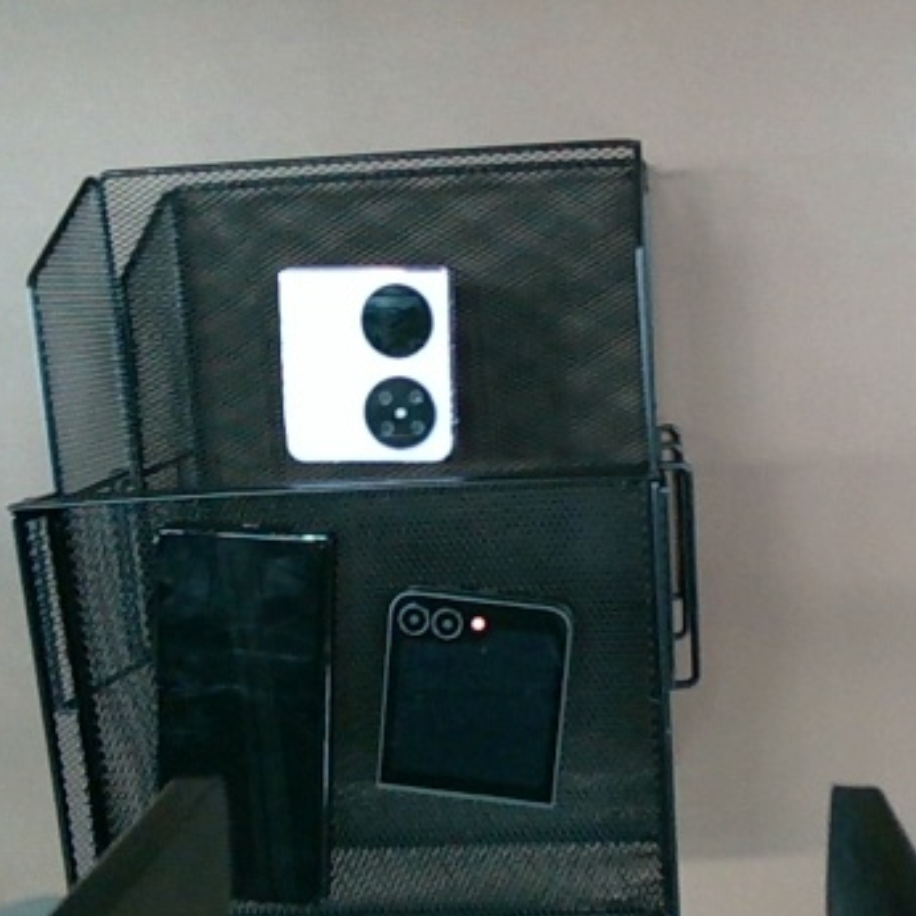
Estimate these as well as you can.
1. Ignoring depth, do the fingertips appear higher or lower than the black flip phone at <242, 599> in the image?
lower
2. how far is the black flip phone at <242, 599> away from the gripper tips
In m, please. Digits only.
0.279
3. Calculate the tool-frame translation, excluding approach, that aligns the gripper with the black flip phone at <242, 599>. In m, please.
left 0.132 and down 0.033
